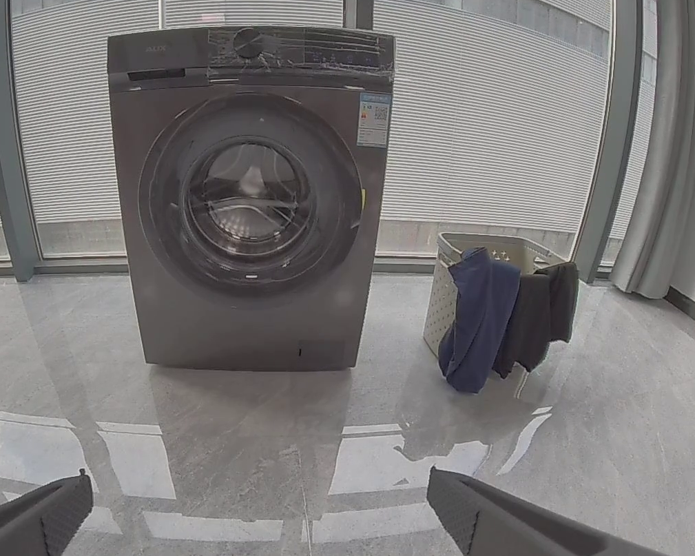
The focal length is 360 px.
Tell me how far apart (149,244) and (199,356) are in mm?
343

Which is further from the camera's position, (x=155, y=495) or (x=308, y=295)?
(x=308, y=295)

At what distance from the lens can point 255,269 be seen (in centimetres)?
80.0

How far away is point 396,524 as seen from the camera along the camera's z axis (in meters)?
0.603

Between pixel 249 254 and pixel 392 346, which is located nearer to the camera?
pixel 249 254

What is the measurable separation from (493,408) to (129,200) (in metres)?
1.052

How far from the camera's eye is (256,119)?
67.8cm

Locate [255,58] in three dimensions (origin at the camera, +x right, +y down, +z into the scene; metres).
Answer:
(-0.156, -0.428, 0.618)

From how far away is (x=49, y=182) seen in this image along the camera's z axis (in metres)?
1.202

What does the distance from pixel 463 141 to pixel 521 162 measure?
35.9cm

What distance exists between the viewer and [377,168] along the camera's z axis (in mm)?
775

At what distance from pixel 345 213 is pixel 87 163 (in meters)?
1.211

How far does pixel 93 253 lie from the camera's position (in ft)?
4.547

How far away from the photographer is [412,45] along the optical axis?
1.409 metres

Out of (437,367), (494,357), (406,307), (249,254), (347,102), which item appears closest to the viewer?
(347,102)

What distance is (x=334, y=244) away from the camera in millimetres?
829

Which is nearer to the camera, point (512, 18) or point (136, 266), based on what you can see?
point (136, 266)

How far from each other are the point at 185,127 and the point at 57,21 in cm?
113.9

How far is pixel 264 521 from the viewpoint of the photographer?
0.561m

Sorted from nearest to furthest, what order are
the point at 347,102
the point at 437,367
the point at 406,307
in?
the point at 347,102
the point at 437,367
the point at 406,307

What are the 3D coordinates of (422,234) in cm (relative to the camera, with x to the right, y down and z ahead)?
(36.8, -21.0, 178.2)

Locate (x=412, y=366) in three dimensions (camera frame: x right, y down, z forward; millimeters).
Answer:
(201, 261, 1079)

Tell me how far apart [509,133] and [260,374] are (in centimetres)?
159.2
